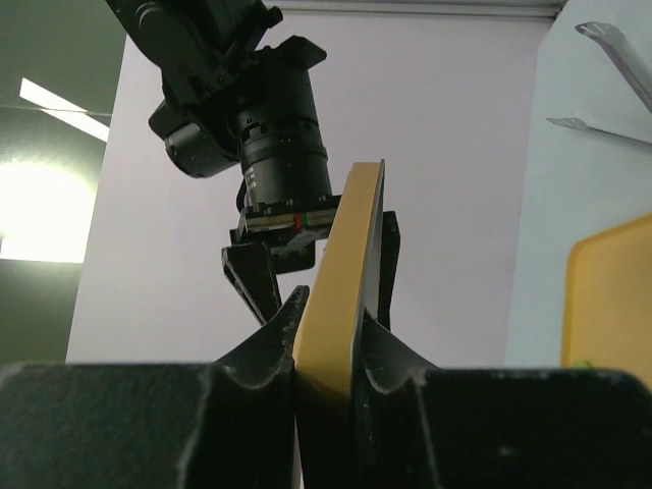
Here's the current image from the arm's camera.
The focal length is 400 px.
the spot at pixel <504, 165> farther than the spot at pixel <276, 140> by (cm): 54
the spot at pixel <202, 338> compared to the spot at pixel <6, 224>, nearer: spot at pixel <202, 338>
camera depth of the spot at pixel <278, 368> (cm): 8
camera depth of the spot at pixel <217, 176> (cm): 85
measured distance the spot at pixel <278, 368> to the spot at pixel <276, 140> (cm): 20
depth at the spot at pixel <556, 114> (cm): 64
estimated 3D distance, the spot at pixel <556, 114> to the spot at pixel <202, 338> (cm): 78
